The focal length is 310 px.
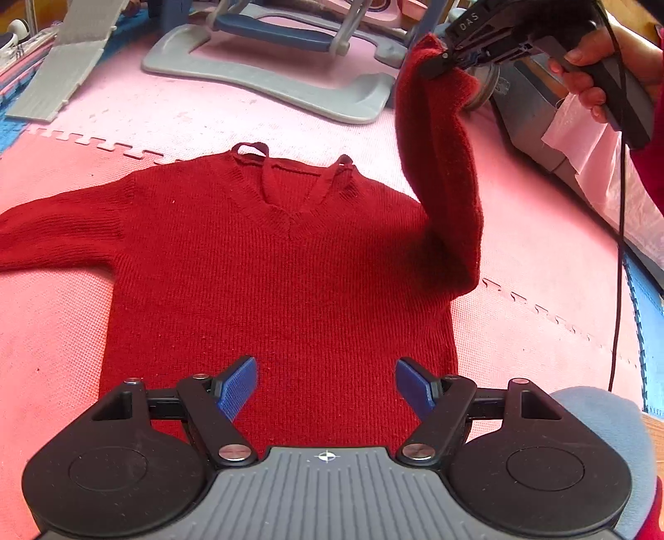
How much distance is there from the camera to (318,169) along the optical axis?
536 millimetres

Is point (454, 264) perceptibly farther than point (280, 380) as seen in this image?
Yes

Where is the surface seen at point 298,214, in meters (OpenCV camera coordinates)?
(-0.053, -0.101, 0.476)

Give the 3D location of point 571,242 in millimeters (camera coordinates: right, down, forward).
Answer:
(715, -108, 713)

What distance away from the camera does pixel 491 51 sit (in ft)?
0.53

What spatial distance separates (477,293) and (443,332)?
4.91 inches

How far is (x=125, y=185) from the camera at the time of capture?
410 mm

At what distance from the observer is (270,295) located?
0.41 metres

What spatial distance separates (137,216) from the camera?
1.319ft

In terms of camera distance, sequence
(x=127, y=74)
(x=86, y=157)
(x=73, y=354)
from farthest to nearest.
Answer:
(x=127, y=74), (x=86, y=157), (x=73, y=354)

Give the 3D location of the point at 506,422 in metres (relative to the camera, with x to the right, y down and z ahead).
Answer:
(0.046, 0.037, 0.065)

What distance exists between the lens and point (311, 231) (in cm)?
47.1

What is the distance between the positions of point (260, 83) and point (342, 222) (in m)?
0.43

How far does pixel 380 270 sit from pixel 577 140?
739 mm

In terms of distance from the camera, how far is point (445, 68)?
0.19 metres

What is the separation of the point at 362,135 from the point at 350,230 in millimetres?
277

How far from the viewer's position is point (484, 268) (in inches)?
21.48

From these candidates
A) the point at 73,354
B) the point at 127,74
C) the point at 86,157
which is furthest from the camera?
the point at 127,74

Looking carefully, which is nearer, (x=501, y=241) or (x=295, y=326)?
(x=295, y=326)

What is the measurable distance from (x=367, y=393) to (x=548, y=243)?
64.2 centimetres

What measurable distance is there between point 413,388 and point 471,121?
990mm

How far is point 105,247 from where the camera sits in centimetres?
36.4

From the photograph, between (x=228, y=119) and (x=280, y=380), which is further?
(x=228, y=119)
